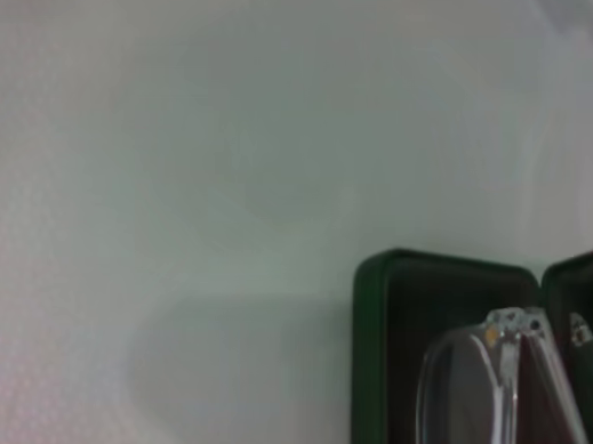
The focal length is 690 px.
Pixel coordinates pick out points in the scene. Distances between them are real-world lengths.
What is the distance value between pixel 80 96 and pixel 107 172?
0.024m

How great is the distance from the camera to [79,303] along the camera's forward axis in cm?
19.2

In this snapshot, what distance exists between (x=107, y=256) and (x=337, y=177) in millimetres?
83

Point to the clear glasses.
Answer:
[487,422]

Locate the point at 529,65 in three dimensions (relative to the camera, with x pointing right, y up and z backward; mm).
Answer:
(96, 64, -290)

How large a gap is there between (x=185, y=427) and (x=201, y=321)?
0.101 ft

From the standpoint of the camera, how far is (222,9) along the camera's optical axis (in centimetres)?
22.9

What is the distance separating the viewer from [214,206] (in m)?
0.216

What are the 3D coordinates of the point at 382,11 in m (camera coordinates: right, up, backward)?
(0.032, 0.078, -0.261)

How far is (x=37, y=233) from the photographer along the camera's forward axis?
0.625 ft

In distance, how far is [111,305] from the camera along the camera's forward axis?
196 millimetres

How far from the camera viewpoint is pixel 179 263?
208 millimetres

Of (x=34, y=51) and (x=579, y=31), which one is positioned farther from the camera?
(x=579, y=31)

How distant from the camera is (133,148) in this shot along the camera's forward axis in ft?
0.678

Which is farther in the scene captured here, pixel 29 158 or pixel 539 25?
pixel 539 25

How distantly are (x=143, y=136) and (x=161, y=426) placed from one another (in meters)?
0.085

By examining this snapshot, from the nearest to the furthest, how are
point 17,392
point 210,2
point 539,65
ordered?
point 17,392, point 210,2, point 539,65

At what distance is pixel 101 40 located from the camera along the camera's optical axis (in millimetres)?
210
